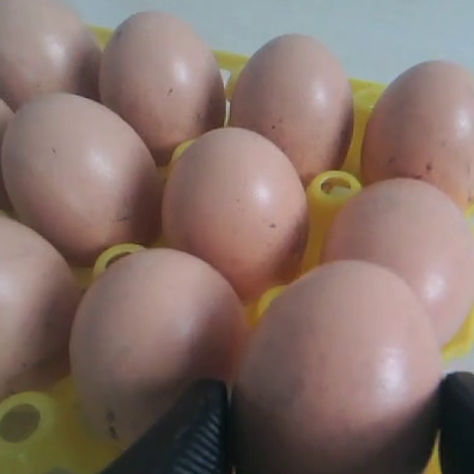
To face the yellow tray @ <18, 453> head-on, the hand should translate 70 millimeters left and 14 millimeters down.
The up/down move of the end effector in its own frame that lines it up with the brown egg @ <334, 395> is 19 millimeters up.
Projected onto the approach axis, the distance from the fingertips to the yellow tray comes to 9 millimeters.
